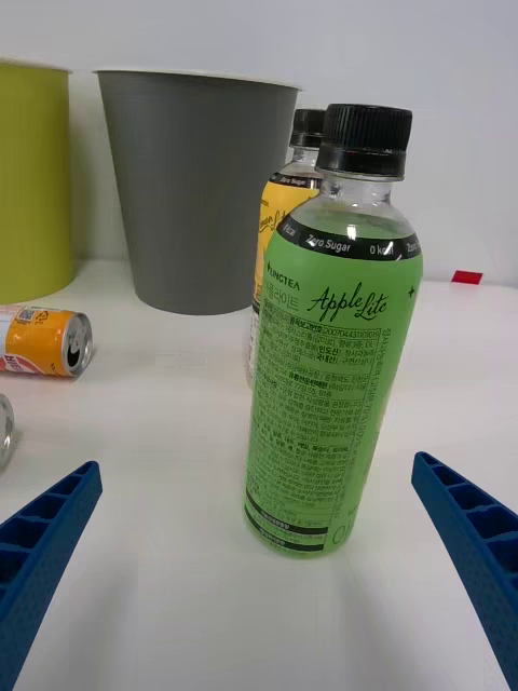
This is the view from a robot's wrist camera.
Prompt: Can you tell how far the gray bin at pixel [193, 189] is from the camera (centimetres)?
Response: About 39.4 cm.

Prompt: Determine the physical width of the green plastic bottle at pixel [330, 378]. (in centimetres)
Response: About 5.9 cm.

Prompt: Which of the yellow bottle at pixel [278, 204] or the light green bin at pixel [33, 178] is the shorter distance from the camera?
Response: The yellow bottle.

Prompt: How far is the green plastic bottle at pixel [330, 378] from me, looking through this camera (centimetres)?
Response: About 16.3 cm.

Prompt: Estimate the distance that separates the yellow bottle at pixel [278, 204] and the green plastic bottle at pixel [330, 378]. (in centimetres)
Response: About 14.9 cm.

